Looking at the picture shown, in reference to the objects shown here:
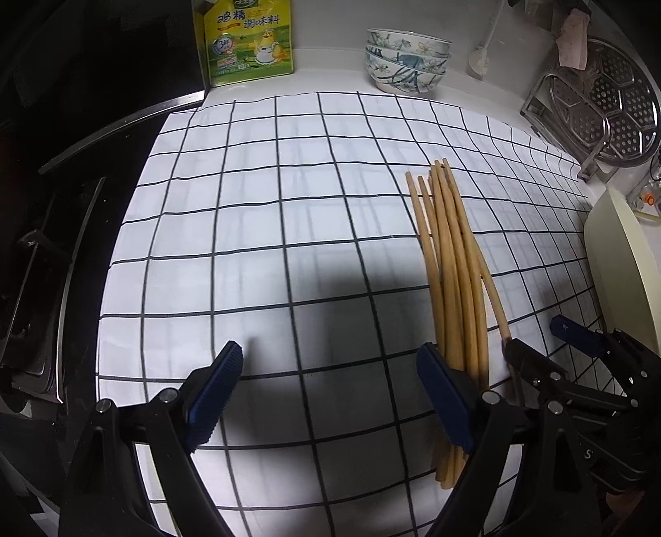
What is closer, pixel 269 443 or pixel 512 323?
pixel 269 443

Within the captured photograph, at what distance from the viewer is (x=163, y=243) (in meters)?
0.147

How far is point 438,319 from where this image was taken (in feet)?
0.480

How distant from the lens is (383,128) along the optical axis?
22.7 centimetres

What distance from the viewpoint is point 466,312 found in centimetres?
14.7

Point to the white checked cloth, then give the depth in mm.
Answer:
(255, 215), 167 mm

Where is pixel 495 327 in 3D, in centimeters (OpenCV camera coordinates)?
(11.7, 3.6, 14.8)

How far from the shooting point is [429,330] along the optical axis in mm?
145

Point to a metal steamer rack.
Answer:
[612, 108]

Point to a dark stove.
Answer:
(62, 165)

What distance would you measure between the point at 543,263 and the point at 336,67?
406 millimetres

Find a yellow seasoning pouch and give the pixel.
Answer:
(248, 41)

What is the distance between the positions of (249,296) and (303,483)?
0.366 ft

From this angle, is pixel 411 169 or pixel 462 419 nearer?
pixel 462 419

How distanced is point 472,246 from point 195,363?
0.200 meters

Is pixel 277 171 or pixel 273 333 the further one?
pixel 277 171

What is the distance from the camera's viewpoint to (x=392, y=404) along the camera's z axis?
0.124 meters

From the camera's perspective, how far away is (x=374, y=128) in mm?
225

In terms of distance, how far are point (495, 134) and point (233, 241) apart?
14.23 inches

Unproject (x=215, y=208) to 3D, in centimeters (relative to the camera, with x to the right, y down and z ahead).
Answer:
(-8.3, -4.9, 16.6)

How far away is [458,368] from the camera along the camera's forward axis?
0.433 feet
